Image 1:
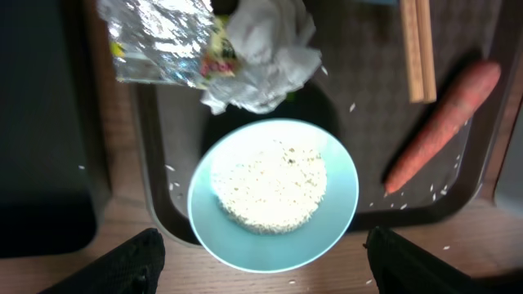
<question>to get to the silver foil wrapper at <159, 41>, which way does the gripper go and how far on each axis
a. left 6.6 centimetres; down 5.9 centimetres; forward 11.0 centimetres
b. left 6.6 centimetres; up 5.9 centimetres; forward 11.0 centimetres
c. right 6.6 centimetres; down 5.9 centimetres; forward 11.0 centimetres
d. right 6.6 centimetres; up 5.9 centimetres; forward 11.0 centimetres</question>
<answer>b.</answer>
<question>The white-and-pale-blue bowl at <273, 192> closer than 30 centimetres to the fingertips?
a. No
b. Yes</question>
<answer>b.</answer>
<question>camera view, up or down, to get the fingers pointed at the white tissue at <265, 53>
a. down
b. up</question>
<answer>b.</answer>
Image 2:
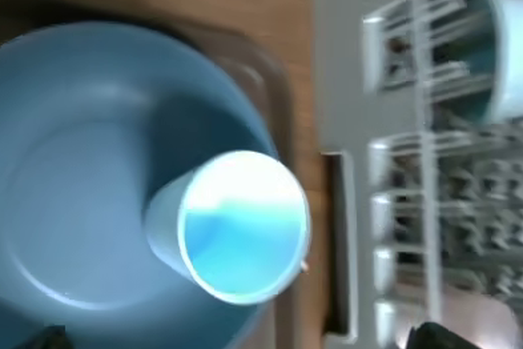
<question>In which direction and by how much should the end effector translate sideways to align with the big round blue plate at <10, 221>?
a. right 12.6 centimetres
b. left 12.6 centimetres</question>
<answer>b.</answer>
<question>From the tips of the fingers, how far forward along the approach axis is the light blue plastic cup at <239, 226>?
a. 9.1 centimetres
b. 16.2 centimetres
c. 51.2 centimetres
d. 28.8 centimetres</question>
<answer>b.</answer>
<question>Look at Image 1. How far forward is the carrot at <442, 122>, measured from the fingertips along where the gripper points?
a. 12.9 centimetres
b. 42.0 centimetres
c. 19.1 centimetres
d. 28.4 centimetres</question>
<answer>a.</answer>
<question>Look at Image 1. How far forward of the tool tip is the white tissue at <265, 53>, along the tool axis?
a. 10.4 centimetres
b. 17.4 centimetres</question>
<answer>a.</answer>
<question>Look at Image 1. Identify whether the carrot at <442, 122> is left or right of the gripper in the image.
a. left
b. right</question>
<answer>b.</answer>
